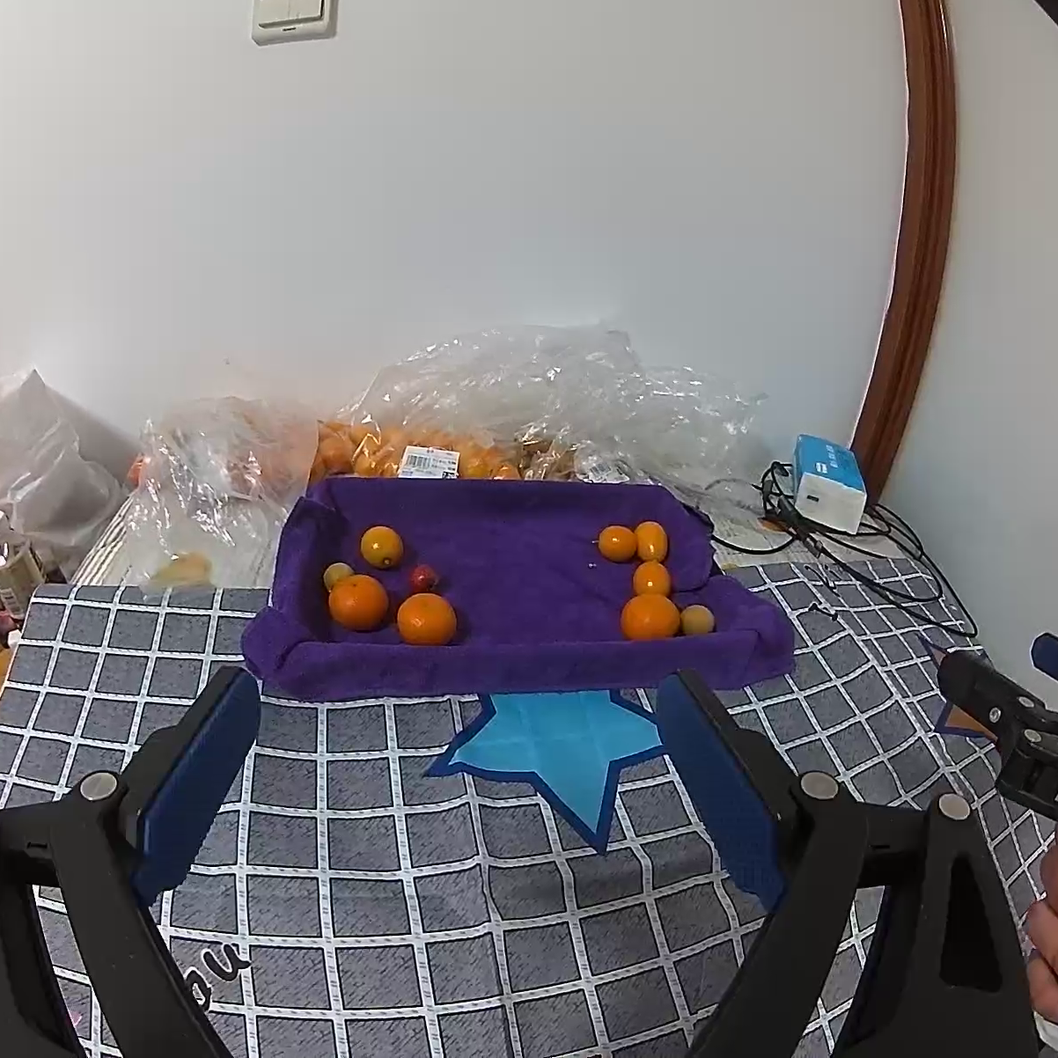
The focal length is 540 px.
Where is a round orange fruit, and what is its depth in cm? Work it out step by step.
Location: (425, 619)
Endpoints: (396, 618), (455, 618)
Span in the image = 455 − 396 = 59 px
Actual span ≈ 3.9 cm
Distance = focal length × actual span ÷ span in the image = 540 × 3.9 ÷ 59 = 35.7 cm
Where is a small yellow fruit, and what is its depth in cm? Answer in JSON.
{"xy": [699, 619], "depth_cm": 36.8}
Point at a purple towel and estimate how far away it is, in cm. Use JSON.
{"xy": [528, 583], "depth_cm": 42.3}
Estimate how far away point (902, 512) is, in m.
0.58
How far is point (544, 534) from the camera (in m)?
0.48
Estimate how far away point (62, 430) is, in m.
0.48
